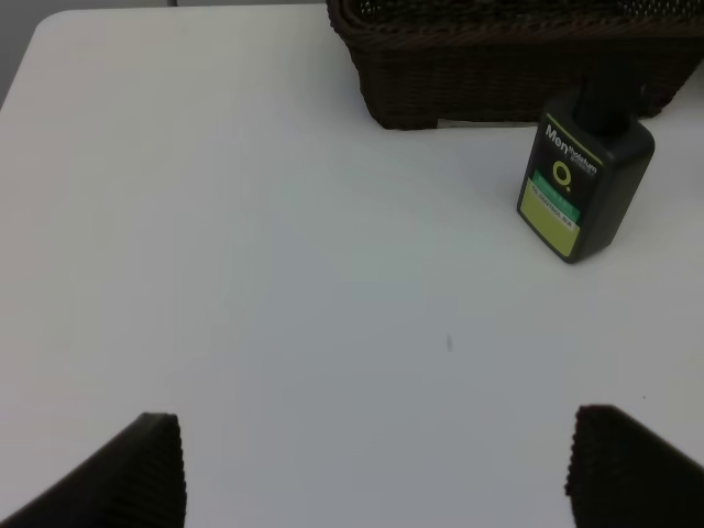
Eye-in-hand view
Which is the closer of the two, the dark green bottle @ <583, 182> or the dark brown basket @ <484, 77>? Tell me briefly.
Should be the dark green bottle.

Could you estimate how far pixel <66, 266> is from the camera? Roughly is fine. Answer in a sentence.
I'd say 44cm.

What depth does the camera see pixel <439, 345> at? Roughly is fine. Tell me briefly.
Roughly 40cm from the viewpoint.

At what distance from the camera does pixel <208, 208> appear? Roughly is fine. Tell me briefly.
Roughly 47cm from the viewpoint.

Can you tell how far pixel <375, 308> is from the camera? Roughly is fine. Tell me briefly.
Depth: 42cm.

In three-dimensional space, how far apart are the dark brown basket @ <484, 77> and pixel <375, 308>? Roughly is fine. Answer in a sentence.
I'd say 19cm.

